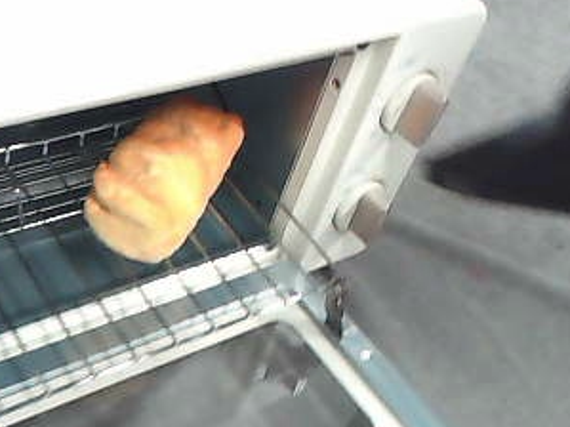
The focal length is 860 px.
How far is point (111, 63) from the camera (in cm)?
33.8
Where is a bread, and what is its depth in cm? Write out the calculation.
Position in the image: (149, 195)
Edges: (115, 250), (200, 104)
Apparent size = √((200 - 115)² + (250 - 104)²) = 169 px
True size ≈ 9.1 cm
Distance from the camera = focal length × true size / apparent size = 860 × 9.1 / 169 = 46.3 cm
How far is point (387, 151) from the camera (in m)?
0.49
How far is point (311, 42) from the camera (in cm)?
38.1
